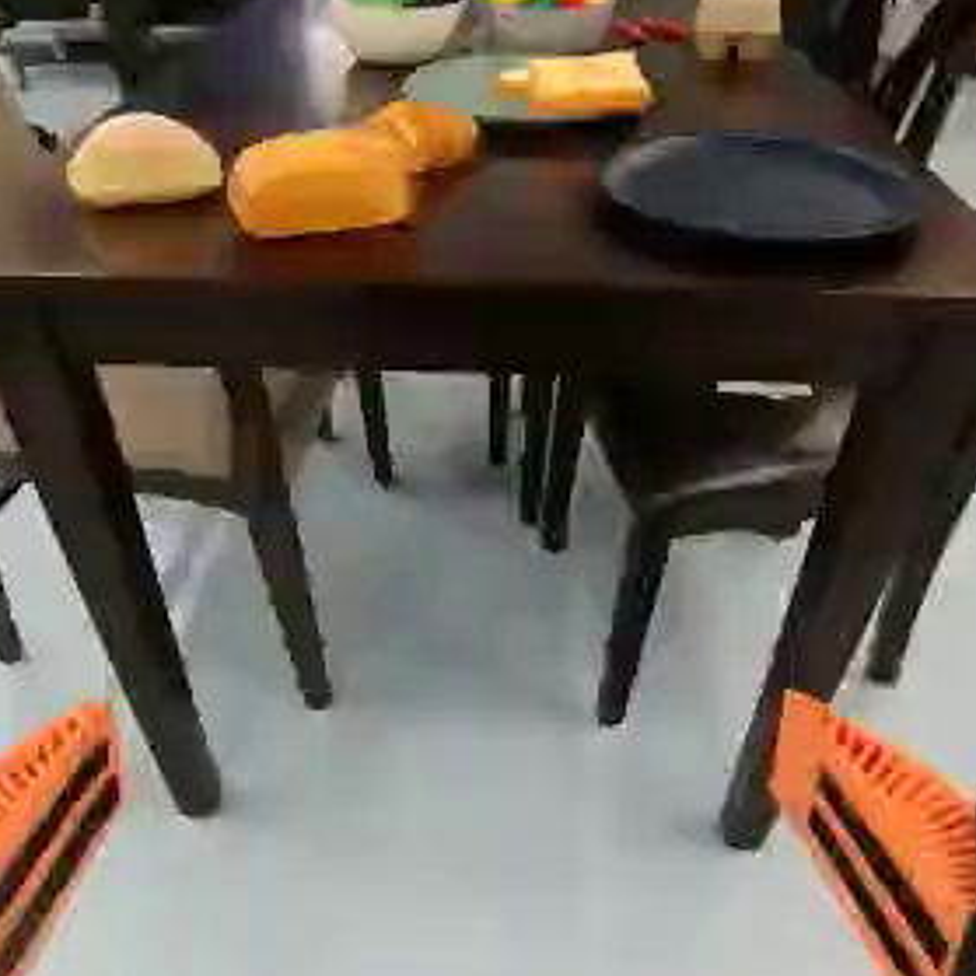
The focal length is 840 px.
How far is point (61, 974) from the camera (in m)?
0.879
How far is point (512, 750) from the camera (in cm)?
109.3
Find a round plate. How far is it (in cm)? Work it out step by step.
Location: (753, 190)
Opposite edges: (603, 195), (918, 195)
Apparent span = 918 - 603 = 315 px
Real span ≈ 24.4 cm
Distance = focal length * real span / apparent span = 840 * 24.4 / 315 = 65.1 cm
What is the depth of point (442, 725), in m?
1.120
